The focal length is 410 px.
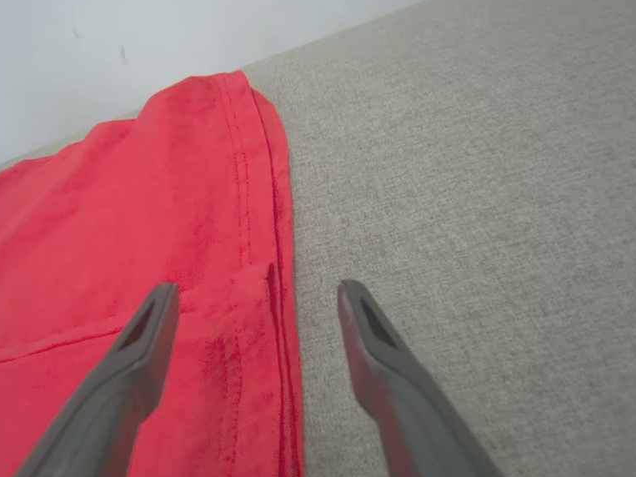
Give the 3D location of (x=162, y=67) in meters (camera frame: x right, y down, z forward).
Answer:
(-0.165, -0.181, 0.442)

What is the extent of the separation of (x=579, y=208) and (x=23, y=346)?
0.212 metres

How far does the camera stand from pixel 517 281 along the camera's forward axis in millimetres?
130

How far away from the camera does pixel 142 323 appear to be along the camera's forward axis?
90mm

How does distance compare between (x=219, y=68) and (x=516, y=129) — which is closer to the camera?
(x=516, y=129)

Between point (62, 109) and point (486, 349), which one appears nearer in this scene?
point (486, 349)

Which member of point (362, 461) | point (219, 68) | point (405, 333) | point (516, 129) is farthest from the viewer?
point (219, 68)

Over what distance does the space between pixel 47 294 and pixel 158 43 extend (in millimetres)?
342

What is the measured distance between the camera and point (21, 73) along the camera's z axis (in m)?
0.421

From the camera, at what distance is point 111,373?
0.075 meters

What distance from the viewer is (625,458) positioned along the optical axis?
94 millimetres

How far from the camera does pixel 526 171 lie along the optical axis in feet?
0.521

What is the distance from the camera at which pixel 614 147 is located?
15.8 cm

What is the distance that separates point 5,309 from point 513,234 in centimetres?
21.2

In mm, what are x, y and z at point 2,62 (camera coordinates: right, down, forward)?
(-329, -187, 411)

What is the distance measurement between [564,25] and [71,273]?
268 mm

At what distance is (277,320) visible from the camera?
5.34 inches

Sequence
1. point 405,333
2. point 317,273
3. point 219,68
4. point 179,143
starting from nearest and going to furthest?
point 405,333 < point 317,273 < point 179,143 < point 219,68

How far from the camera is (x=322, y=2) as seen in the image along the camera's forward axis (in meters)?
0.426

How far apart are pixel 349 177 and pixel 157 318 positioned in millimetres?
109

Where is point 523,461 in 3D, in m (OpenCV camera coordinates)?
(0.050, 0.054, 0.098)

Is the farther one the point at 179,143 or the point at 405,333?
the point at 179,143

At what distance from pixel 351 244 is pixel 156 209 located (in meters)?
0.097
